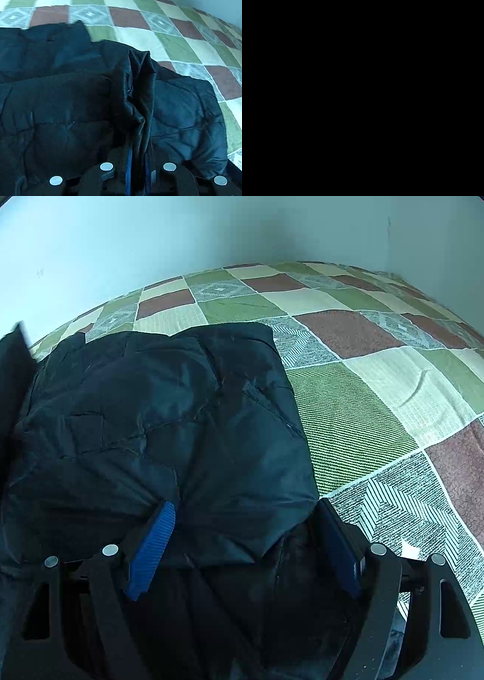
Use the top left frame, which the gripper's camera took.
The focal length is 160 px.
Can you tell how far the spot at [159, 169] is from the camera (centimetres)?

Approx. 7.7 centimetres

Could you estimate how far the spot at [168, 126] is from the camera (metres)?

Approx. 0.202 metres

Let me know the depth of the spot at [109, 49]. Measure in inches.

Approx. 10.0 inches

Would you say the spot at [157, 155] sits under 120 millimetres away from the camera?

Yes

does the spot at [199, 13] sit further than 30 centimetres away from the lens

Yes

